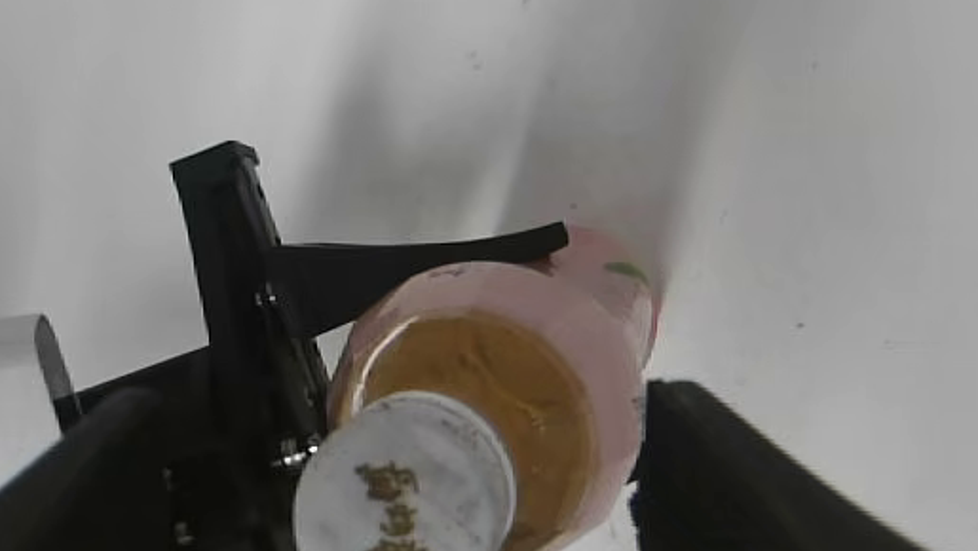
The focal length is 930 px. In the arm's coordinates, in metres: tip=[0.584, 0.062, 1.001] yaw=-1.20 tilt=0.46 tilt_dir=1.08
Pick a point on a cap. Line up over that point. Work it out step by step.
Cap: pixel (401, 508)
Spot straight below the gripper: (423, 436)
Offset right in the image ≈ -0.003 m
Offset up in the image ≈ -0.010 m
Image right, in the arm's axes = (cos(yaw), sin(yaw)) = (cos(-1.20), sin(-1.20)) = (0.362, -0.932)
Image up, in the arm's axes = (-sin(yaw), cos(yaw)) = (0.932, 0.362)
Move = offset right × image right + offset up × image up = -0.003 × (0.362, -0.932) + (-0.010) × (0.932, 0.362) = (-0.010, -0.001) m
Target = tip + move = (0.584, 0.062) + (-0.010, -0.001) = (0.574, 0.061) m
Length of the move = √((-0.010)² + (-0.001)²) = 0.010 m
Lined up already (within 0.02 m)? 0.010 < 0.02, so yes
